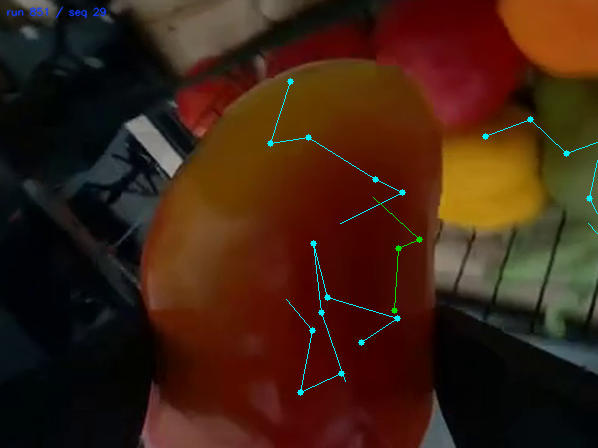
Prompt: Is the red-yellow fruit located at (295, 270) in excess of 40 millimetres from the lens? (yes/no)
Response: Yes.

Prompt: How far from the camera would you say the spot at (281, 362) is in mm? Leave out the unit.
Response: 86

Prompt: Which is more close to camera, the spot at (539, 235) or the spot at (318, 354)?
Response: spot at (318, 354)

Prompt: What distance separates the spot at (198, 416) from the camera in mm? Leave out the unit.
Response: 92

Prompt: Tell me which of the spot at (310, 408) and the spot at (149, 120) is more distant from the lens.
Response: spot at (149, 120)

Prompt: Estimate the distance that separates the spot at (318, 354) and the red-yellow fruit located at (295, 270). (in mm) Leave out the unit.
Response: 15

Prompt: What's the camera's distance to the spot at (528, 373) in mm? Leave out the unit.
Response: 77

